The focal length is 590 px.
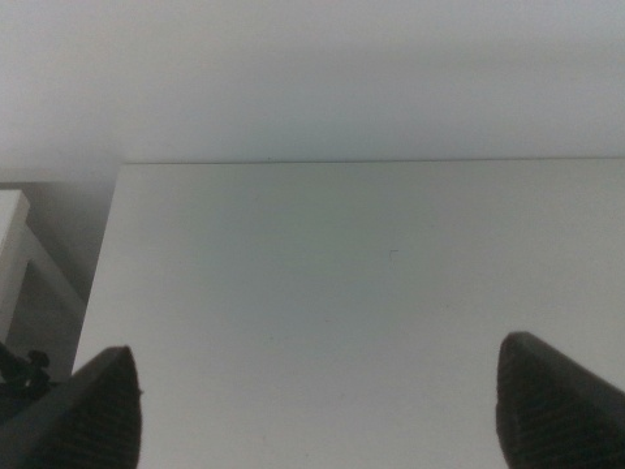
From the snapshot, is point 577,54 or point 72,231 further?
point 72,231

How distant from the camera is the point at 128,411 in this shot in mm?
112

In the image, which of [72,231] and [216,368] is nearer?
[216,368]

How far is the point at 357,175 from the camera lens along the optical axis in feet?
2.120

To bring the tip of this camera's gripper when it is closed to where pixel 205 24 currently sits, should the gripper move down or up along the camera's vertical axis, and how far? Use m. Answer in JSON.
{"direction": "up", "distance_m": 0.209}

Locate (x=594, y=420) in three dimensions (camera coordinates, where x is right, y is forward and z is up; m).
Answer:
(0.040, 0.085, -0.027)

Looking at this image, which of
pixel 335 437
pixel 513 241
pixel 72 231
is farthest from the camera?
pixel 72 231

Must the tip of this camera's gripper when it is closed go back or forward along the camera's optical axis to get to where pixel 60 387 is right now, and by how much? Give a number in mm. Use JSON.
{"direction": "back", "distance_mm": 24}

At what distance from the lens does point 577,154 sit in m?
0.650

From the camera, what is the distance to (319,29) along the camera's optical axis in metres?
0.505

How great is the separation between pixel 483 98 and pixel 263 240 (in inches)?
10.16

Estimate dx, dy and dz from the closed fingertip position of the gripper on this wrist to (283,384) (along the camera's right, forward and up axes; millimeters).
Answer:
(-28, 394, -100)

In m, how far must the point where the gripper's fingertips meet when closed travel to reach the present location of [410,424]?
0.402

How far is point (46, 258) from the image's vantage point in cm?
70.7

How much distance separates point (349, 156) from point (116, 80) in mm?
253

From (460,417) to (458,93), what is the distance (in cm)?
29.9

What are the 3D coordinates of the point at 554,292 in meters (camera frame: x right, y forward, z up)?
(0.228, 0.563, -0.055)

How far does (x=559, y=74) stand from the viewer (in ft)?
1.816

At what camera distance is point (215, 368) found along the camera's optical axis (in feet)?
1.720

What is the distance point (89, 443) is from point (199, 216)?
21.01 inches

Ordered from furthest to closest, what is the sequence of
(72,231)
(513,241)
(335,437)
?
(72,231), (513,241), (335,437)

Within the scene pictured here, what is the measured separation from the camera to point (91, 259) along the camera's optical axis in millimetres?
812

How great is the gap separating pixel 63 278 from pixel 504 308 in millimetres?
535

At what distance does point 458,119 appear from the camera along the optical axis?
604mm

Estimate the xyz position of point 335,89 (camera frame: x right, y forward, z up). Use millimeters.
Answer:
(22, 565, 139)

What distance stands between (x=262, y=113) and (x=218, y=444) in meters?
0.314
